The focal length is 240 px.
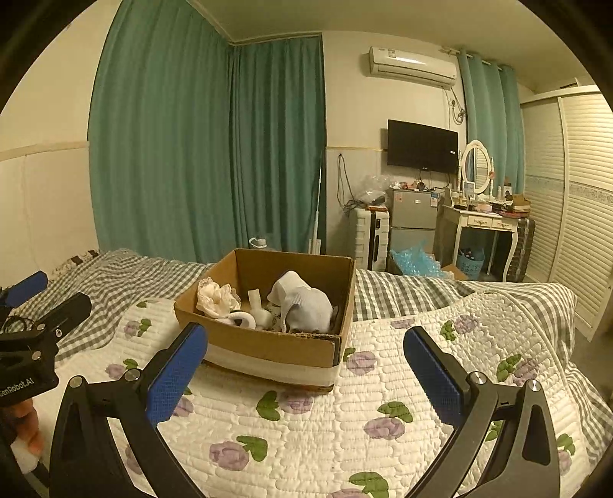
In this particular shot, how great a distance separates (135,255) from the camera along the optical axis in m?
0.681

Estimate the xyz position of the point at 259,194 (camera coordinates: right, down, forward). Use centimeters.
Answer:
(-45.4, -59.7, 217.8)

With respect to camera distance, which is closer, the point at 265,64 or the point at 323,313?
the point at 323,313

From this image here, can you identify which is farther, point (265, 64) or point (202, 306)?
point (265, 64)

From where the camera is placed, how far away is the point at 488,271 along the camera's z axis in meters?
1.901

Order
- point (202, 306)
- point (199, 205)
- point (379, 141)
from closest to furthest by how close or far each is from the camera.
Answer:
point (202, 306), point (199, 205), point (379, 141)

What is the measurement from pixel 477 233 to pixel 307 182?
5.731 feet

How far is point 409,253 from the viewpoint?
1526 millimetres

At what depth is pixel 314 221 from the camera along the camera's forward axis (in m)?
2.189

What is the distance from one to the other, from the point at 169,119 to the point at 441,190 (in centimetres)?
226.2

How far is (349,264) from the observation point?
38.2cm

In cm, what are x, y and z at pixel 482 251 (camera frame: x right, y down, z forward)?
(169.8, -5.9, 181.5)

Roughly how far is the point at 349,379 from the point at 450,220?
1.949m

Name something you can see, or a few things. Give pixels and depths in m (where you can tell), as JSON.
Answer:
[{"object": "small fridge", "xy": [414, 218], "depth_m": 1.713}, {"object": "cream lacy cloth", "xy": [217, 299], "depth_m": 0.328}, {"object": "louvred wardrobe", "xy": [582, 192]}, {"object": "brown cardboard box", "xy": [268, 345], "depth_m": 0.241}, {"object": "dressing table", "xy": [487, 226], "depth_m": 1.568}]

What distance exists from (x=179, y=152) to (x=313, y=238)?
136.8 centimetres

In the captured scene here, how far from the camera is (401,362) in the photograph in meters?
0.308

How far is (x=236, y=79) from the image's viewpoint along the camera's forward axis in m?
1.738

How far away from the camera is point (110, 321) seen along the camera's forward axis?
35.2cm
